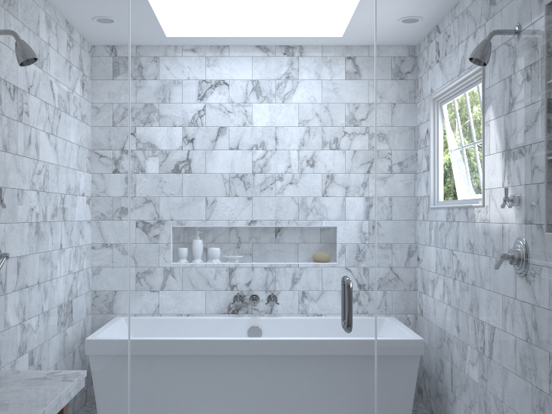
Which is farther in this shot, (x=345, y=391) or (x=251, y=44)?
(x=251, y=44)

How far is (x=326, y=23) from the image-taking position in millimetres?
7317

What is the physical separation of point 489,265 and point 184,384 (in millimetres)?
2594

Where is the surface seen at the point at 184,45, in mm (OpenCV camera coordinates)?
(-1004, -1770, 7340)

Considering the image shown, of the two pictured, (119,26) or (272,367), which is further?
(119,26)

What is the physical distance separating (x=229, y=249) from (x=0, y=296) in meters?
2.19

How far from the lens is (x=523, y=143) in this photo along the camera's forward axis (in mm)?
5622

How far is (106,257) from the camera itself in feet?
21.0

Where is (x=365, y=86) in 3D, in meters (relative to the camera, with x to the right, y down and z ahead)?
(0.96, -1.29, 7.23)

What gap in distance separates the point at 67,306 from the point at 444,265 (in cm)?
333

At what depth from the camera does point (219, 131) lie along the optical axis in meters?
6.90

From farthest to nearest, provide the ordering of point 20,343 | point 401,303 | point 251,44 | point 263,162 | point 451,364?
point 251,44 → point 263,162 → point 401,303 → point 451,364 → point 20,343

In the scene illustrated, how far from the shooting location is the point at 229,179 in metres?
6.67

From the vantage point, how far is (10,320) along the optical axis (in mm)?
5015

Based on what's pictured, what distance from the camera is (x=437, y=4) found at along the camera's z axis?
6908 mm

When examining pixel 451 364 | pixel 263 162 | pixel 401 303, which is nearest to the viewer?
pixel 451 364

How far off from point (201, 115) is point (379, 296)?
260cm

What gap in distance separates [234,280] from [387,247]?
4.98ft

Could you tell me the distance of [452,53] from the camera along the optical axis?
6770 mm

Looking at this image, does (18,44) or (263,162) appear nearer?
(18,44)

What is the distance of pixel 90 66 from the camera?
286 inches

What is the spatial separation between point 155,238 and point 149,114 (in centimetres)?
141

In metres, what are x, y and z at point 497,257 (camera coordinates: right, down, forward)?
(1.76, 0.41, 5.37)
